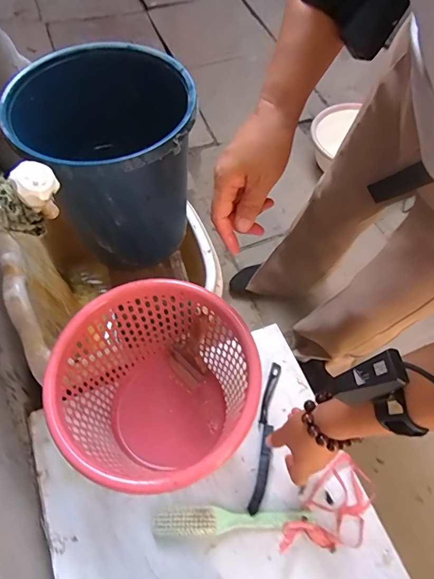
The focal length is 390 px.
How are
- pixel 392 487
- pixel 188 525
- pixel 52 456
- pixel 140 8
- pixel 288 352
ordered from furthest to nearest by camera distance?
pixel 140 8 → pixel 392 487 → pixel 288 352 → pixel 52 456 → pixel 188 525

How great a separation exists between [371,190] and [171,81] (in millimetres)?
413

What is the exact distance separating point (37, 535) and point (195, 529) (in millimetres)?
223

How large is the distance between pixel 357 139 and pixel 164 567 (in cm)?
73.3

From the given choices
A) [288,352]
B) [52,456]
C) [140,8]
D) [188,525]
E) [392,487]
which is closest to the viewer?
[188,525]

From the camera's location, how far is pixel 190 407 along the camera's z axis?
637 millimetres

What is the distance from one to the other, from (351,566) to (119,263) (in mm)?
571

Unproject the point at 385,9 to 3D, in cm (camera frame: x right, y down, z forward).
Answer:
(14.6, -24.3, 33.8)

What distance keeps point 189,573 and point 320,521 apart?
0.645ft

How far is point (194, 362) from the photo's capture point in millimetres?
591

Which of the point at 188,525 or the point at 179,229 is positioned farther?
the point at 179,229

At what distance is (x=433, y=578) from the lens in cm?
86.8

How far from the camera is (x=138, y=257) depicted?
0.669 metres

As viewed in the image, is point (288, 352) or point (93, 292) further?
point (93, 292)

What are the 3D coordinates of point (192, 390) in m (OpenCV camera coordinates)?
(-0.040, 0.168, 0.651)

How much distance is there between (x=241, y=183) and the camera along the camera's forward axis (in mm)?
397

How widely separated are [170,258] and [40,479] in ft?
1.338

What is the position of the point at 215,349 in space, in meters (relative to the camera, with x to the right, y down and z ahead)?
(-0.002, 0.090, 0.582)

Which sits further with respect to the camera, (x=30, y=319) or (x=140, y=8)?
(x=140, y=8)

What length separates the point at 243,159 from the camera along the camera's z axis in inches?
15.33

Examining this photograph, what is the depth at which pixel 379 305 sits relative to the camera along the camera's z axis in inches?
24.59

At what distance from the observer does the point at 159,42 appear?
2.063 meters

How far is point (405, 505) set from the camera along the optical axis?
0.929m
